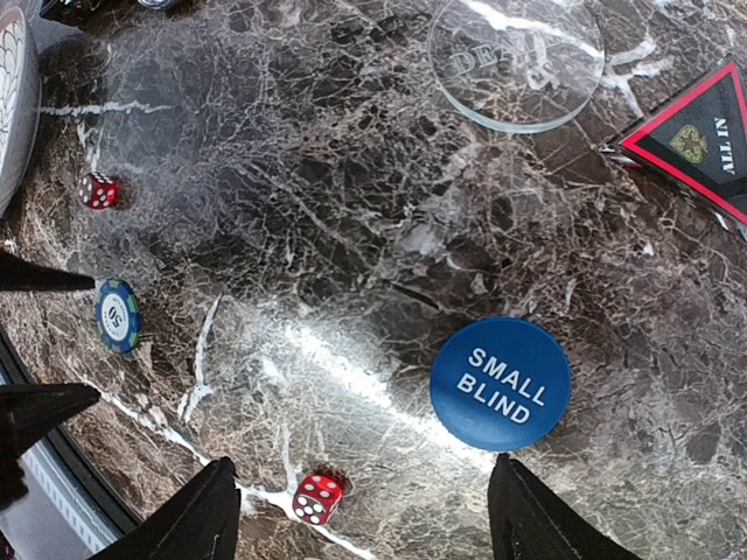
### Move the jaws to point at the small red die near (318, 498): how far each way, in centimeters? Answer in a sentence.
For the TCP to aim directly at the small red die near (318, 498), the required in-plane correction is 1.8 centimetres to the left and 5.1 centimetres down.

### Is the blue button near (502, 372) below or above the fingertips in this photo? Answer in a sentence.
In the photo, the blue button near (502, 372) is above the fingertips.

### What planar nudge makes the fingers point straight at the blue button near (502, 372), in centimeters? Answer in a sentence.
The horizontal and vertical correction to target the blue button near (502, 372) is 4.6 centimetres to the right and 0.6 centimetres up.

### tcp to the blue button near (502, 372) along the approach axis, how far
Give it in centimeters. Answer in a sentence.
Along the tool axis, the blue button near (502, 372) sits beyond the tool tip by 3.8 centimetres.

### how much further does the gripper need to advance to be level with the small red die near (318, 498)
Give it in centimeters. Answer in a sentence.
The remaining forward travel before the fingers are even with the small red die near (318, 498) is 2.8 centimetres.

